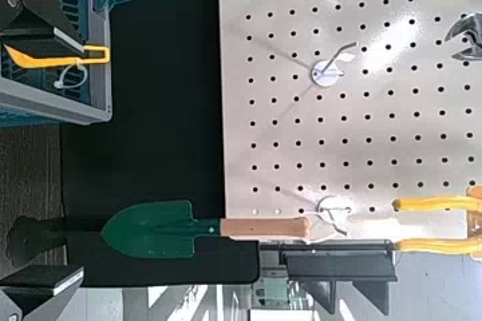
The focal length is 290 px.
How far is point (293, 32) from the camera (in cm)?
38.2
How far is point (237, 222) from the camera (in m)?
0.297
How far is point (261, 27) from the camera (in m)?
0.386
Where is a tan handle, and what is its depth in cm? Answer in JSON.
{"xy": [293, 228], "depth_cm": 28.7}
